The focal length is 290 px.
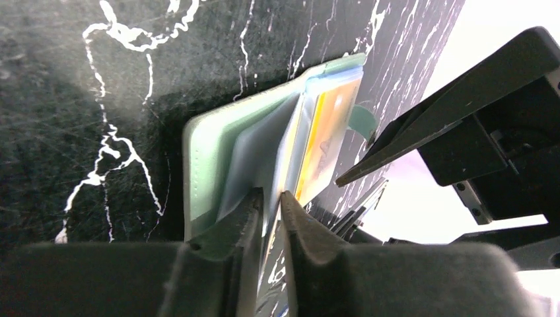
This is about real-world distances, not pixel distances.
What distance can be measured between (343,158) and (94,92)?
0.814ft

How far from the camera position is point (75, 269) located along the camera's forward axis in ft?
0.104

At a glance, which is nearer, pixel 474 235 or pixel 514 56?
pixel 514 56

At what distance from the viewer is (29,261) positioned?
3.2 cm

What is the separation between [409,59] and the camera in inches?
13.68

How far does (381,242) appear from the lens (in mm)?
498

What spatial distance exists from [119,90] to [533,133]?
8.22 inches

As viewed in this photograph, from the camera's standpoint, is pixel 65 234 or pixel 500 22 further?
pixel 500 22

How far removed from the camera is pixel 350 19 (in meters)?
0.164

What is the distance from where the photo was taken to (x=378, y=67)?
25.1 cm

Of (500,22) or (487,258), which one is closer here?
(487,258)

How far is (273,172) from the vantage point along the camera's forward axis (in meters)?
0.141

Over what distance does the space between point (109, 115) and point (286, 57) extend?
0.080 m

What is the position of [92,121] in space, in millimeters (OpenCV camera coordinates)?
(-45, -10, 70)

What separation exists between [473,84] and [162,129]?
15.8 centimetres

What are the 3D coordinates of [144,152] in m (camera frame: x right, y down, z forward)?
(-0.039, -0.003, 0.086)

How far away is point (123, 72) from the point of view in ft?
0.233

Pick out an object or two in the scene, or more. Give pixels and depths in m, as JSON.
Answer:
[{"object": "card holder", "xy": [208, 152], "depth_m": 0.102}]
